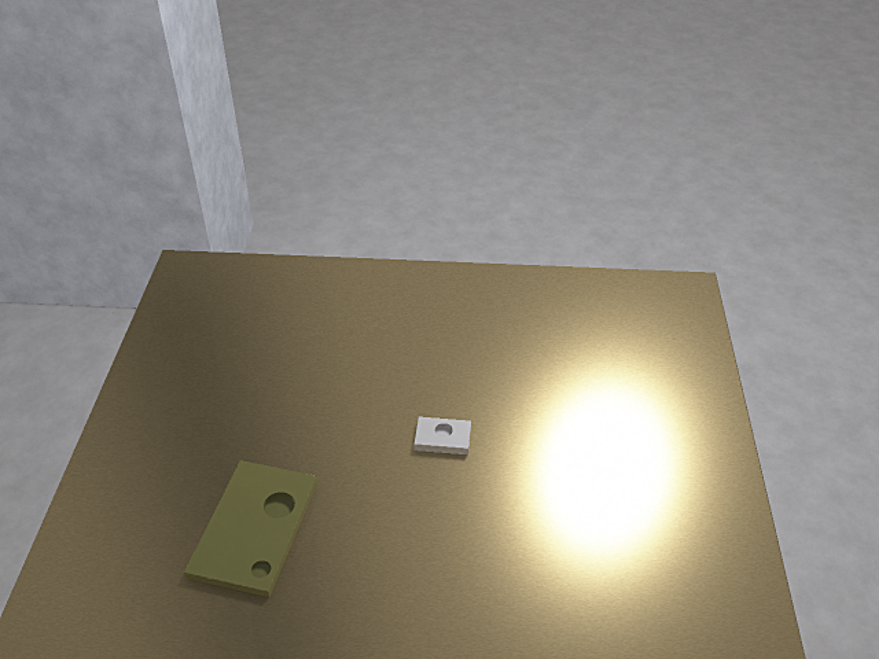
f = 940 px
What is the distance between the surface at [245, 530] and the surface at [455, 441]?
27.3 cm
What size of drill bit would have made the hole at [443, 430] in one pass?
2.3 cm
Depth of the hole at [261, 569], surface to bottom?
0.7 cm
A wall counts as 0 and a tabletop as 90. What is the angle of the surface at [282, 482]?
90 degrees
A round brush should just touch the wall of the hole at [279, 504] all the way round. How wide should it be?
3.7 cm
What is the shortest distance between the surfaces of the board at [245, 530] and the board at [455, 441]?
12.5 cm
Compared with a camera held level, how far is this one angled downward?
44 degrees
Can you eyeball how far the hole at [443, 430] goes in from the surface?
0.8 cm
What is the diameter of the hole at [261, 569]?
2.2 cm
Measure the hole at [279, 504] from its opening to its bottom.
1.0 cm
